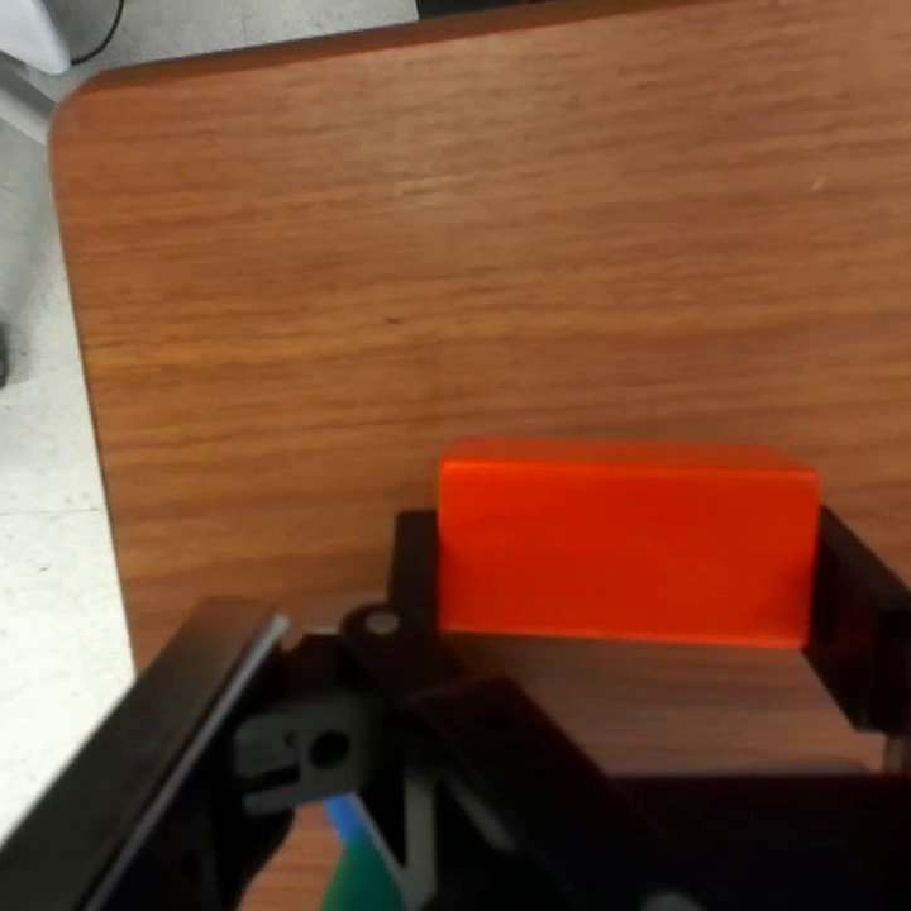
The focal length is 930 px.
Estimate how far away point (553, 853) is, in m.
0.074
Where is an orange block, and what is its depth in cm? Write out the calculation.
Position in the image: (628, 545)
Endpoints: (437, 531), (817, 551)
Size in pixels = sqrt((817 - 437)^2 + (551 - 531)^2) = 381 px
True size ≈ 6.0 cm
Distance = focal length * true size / size in pixels = 930 * 6.0 / 381 = 14.6 cm
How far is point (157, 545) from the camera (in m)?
0.206
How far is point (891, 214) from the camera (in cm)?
17.4
